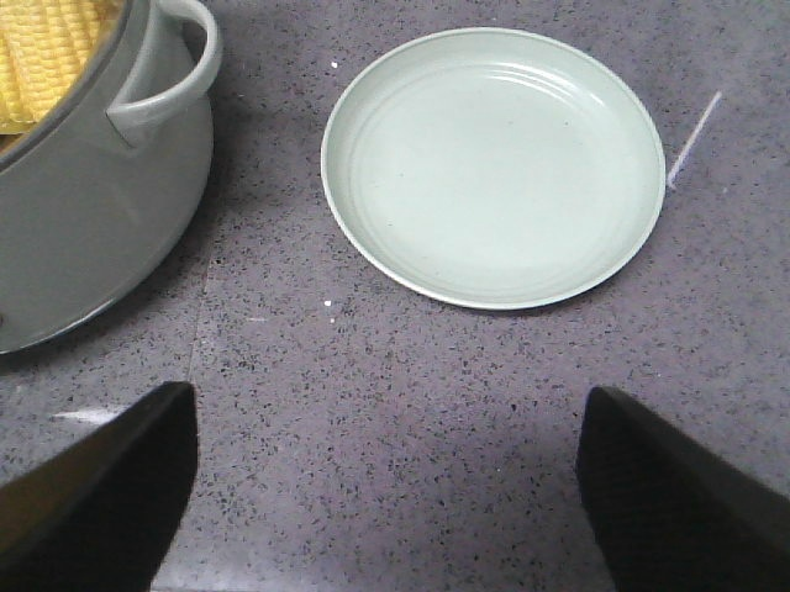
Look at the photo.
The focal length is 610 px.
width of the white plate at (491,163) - 194 millimeters
